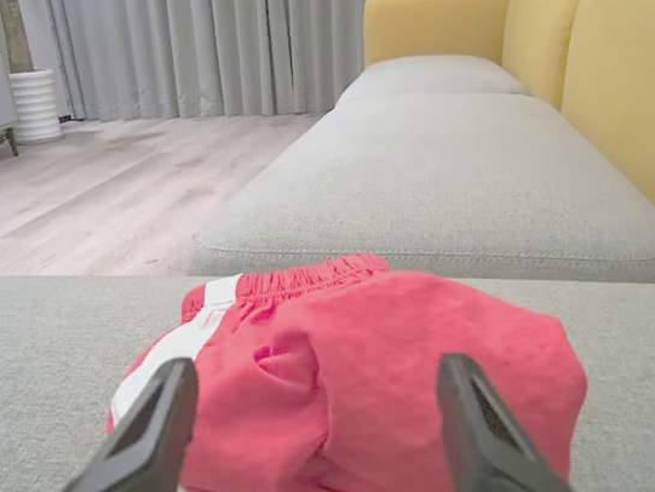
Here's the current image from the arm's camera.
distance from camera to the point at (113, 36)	385 cm
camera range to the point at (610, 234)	62 cm
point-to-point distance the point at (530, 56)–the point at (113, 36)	285 cm
